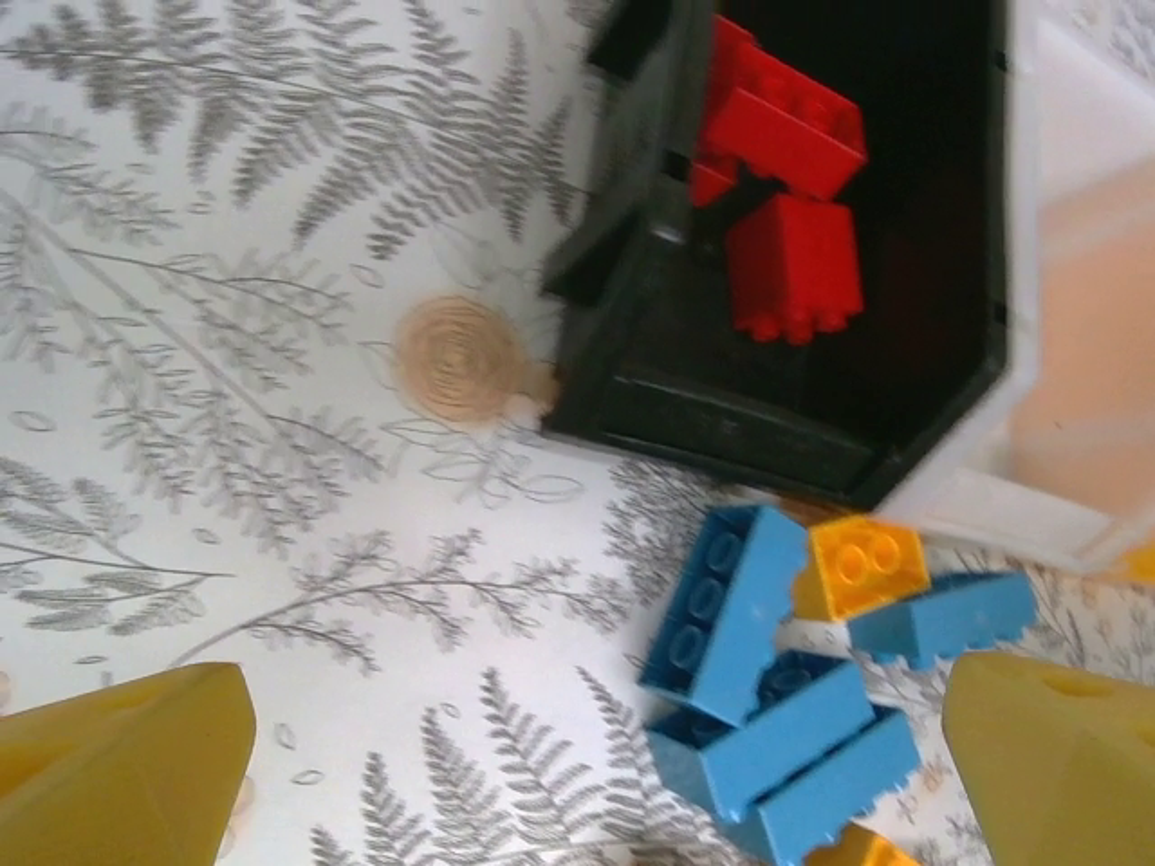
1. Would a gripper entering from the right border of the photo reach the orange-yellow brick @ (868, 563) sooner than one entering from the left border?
yes
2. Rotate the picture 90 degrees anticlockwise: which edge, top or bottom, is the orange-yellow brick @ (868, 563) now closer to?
top
